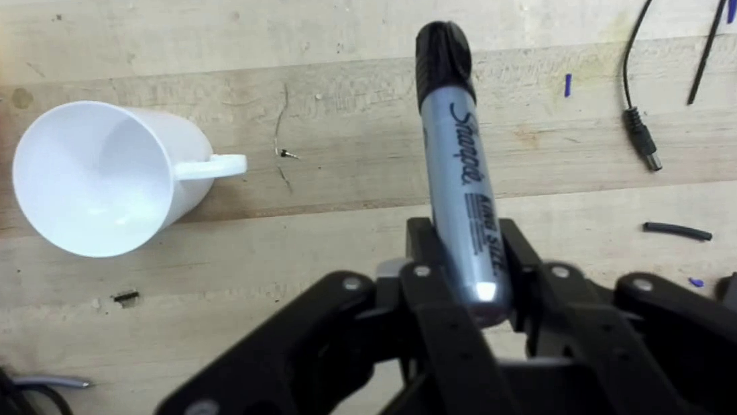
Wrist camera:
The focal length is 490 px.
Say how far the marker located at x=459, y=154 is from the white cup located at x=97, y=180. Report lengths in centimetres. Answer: 22.9 centimetres
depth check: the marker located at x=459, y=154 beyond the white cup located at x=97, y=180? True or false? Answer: False
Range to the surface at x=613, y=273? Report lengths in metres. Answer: 0.329 metres
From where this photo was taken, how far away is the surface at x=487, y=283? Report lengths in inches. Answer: 5.6 inches
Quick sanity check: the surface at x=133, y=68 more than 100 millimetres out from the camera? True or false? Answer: True
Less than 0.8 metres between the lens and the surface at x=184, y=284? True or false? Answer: True
